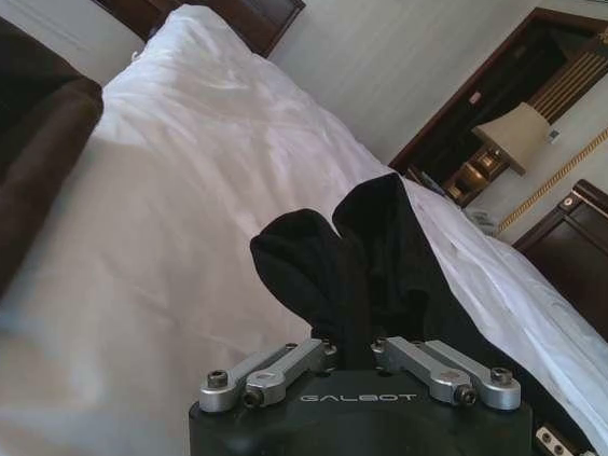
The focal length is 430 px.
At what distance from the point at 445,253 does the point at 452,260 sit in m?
0.03

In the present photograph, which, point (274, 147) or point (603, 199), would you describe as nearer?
point (274, 147)

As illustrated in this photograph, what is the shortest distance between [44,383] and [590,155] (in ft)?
9.27

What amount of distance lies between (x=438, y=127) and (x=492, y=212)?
1248mm

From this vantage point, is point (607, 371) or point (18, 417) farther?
point (607, 371)

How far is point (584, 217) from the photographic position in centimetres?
218.6

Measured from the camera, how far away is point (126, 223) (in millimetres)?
298

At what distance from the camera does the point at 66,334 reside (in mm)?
209

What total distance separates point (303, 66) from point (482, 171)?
1.65 meters

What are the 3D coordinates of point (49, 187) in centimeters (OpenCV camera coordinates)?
(-15.7, -2.5, 26.9)

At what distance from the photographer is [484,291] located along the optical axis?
1089 millimetres

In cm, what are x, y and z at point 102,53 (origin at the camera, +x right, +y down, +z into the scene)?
(-48.5, -42.2, 105.2)

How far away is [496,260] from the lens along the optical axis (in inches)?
53.19

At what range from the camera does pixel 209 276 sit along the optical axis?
0.33 meters

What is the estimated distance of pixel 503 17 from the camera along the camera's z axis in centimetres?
341.5

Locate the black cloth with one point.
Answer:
[363,264]

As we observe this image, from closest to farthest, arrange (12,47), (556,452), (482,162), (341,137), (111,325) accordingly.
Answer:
(111,325)
(556,452)
(12,47)
(341,137)
(482,162)

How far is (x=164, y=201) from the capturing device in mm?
356
